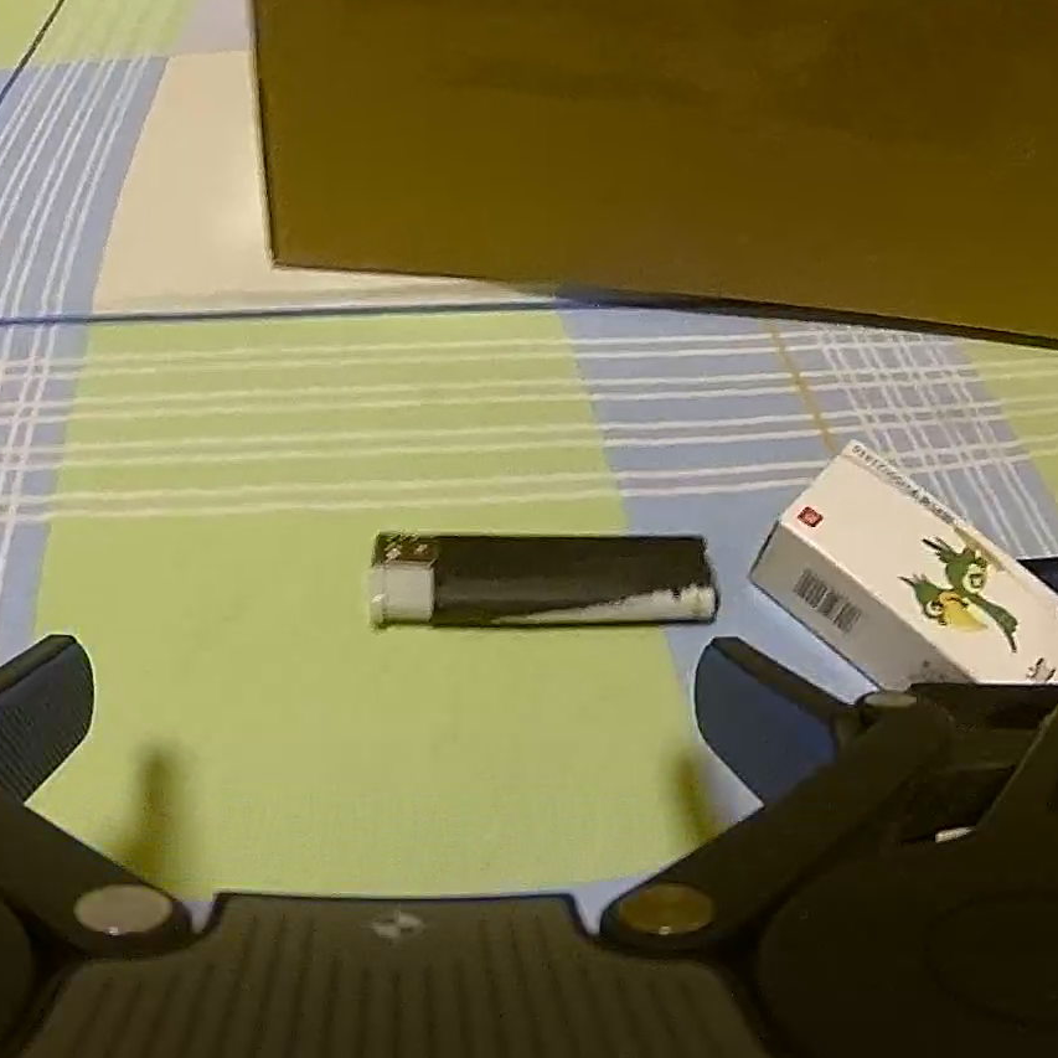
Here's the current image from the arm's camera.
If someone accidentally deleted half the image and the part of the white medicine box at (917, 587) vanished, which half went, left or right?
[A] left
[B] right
B
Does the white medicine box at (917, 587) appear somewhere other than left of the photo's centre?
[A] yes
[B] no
A
